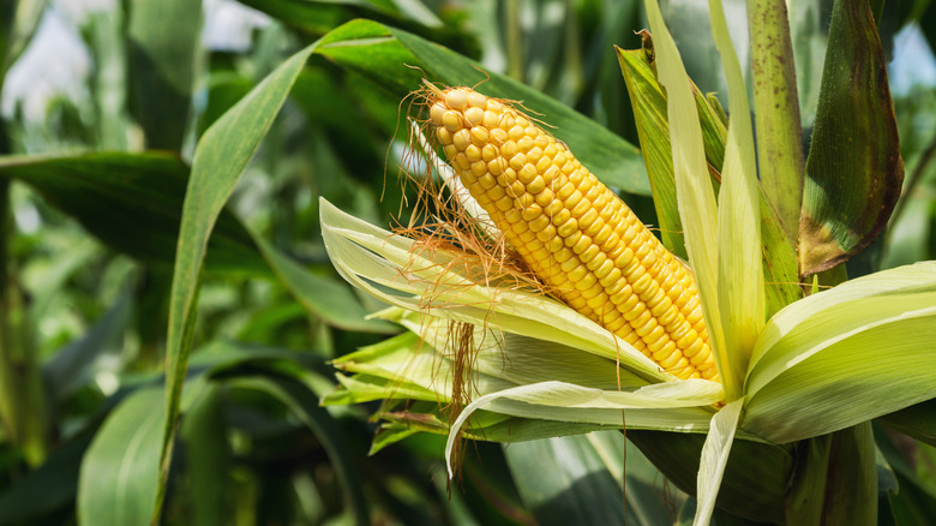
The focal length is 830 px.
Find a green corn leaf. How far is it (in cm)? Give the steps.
Location: (204, 214)
Endpoints: (157, 506), (298, 52)
Size in pixels = sqrt((298 - 157)**2 + (506 - 52)**2) = 475 px
True size ~ 23.3 cm
Depth = focal length * true size / size in pixels = 830 * 23.3 / 475 = 40.7 cm
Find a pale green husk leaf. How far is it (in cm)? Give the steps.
Location: (594, 401)
Endpoints: (455, 420), (719, 389)
Size in pixels = sqrt((719 - 455)**2 + (420 - 389)**2) = 266 px
True size ~ 10.7 cm
Depth = focal length * true size / size in pixels = 830 * 10.7 / 266 = 33.4 cm
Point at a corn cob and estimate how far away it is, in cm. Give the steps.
Location: (574, 231)
Endpoints: (427, 84), (715, 377)
Size in pixels = sqrt((715 - 427)**2 + (377 - 84)**2) = 411 px
True size ~ 17.6 cm
Depth = focal length * true size / size in pixels = 830 * 17.6 / 411 = 35.5 cm
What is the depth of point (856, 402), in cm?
32.8
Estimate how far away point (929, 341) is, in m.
0.32
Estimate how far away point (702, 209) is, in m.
0.34
